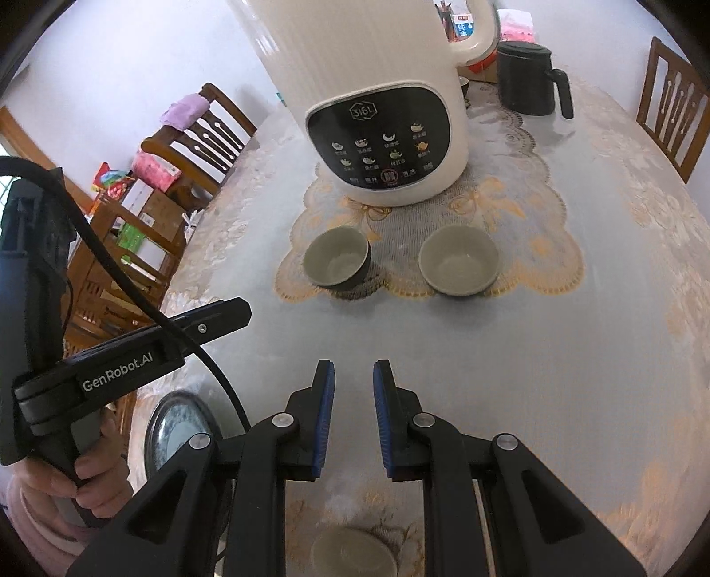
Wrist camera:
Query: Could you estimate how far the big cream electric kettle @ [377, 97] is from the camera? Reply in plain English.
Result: It's roughly 14.8 centimeters from the lens.
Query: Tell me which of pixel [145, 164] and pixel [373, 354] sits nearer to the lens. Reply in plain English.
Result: Pixel [373, 354].
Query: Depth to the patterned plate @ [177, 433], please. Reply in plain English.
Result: I'd say 22.5 centimeters.
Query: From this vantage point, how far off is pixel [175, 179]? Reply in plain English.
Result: Its depth is about 129.1 centimeters.
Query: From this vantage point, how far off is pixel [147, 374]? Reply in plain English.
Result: About 7.3 centimeters.
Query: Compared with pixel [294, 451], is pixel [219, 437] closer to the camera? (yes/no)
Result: no
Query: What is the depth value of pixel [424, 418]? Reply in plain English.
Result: Pixel [424, 418] sits about 7.8 centimeters away.
